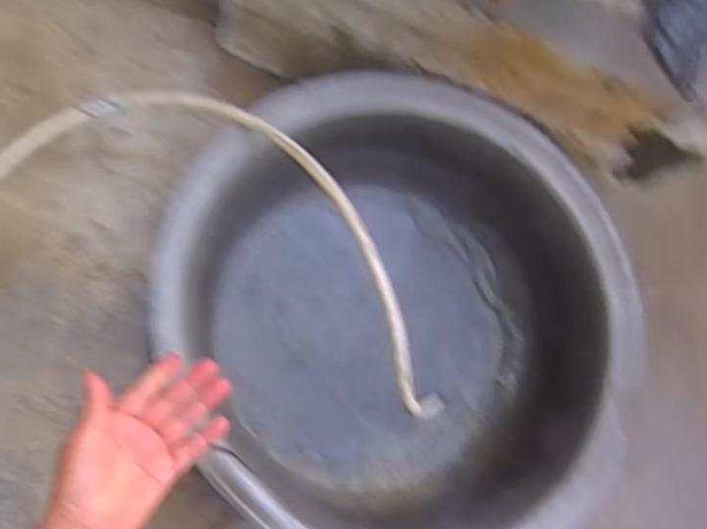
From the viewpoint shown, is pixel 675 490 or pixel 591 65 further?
pixel 675 490

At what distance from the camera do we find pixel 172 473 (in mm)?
440

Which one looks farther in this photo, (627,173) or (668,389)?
(668,389)

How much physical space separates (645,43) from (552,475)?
2.134ft

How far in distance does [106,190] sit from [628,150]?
2.894 feet

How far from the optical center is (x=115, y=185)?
41.56 inches

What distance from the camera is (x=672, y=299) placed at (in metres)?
1.467

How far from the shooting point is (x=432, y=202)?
49.13 inches

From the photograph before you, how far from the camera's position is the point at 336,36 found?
1085 mm

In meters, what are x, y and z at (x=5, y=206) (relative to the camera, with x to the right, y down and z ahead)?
(-0.595, -0.101, 0.982)

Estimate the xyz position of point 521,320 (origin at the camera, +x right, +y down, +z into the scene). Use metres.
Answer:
(0.296, 0.111, 1.228)

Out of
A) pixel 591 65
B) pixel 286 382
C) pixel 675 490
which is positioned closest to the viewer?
pixel 591 65

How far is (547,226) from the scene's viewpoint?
1166 mm

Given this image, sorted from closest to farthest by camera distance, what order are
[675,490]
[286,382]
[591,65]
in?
[591,65] < [286,382] < [675,490]

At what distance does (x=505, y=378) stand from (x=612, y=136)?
1.475 feet

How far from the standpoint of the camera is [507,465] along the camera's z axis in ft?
3.486

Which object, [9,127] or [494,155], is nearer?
[9,127]

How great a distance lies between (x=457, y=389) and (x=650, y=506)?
52.1cm

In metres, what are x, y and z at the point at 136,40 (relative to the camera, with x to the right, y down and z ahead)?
(-0.400, -0.405, 1.120)

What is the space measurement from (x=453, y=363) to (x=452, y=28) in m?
0.586

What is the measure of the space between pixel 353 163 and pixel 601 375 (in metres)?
0.572

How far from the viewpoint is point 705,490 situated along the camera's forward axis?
140.3 centimetres

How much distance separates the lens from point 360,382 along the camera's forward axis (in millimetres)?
1139
